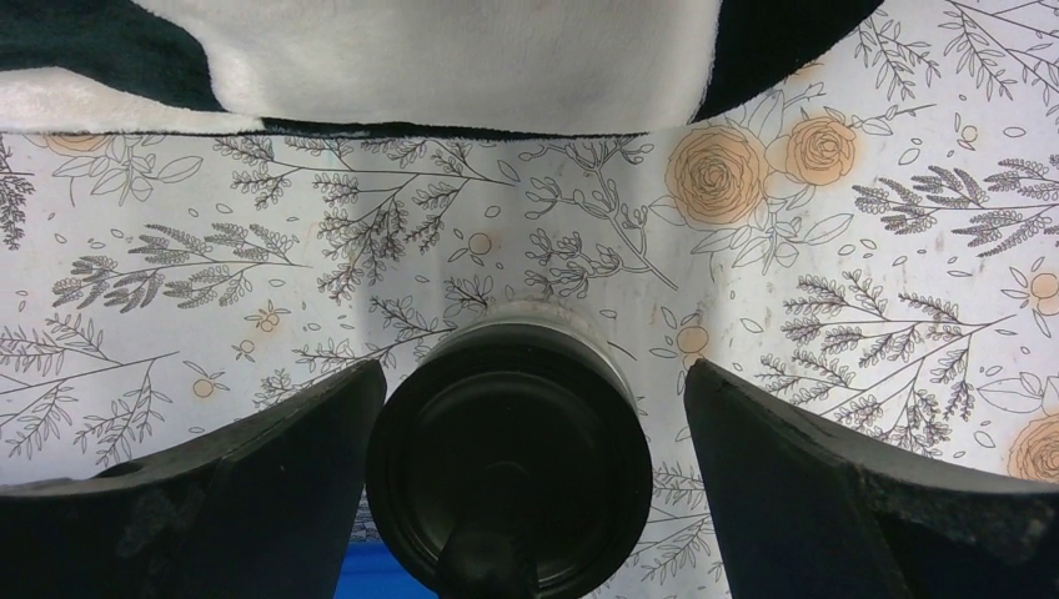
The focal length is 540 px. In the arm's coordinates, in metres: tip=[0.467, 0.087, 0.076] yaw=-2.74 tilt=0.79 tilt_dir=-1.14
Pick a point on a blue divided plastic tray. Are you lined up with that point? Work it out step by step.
Blue divided plastic tray: pixel (372, 564)
Where the gripper would land if it went straight down: (531, 371)
Gap right in the image: about -0.067 m
Gap up in the image: about -0.089 m
Image right, in the arm's axes = (cos(yaw), sin(yaw)) = (cos(-2.74), sin(-2.74)) = (-0.920, -0.391)
Image up, in the arm's axes = (-sin(yaw), cos(yaw)) = (0.391, -0.920)
Move = gap right * image right + gap up * image up = -0.067 * (-0.920, -0.391) + (-0.089) * (0.391, -0.920) = (0.027, 0.108) m
New position = tip + move = (0.467, 0.087) + (0.027, 0.108) = (0.494, 0.195) m
Length of the move = sqrt(0.027^2 + 0.108^2) = 0.111 m
Lined up (within 0.02 m)? 0.111 >= 0.02, so no
